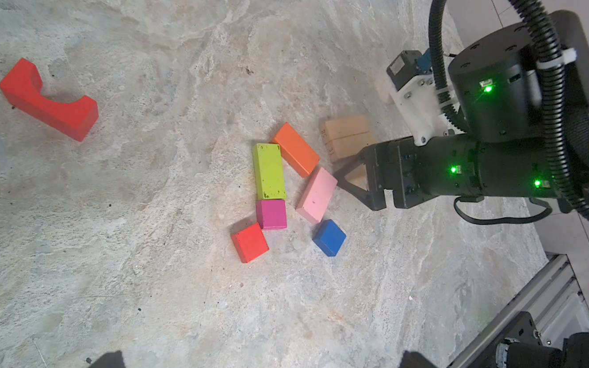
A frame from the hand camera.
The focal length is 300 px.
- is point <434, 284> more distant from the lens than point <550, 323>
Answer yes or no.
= No
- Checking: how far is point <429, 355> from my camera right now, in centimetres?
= 41.5
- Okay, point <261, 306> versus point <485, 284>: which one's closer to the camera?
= point <261, 306>
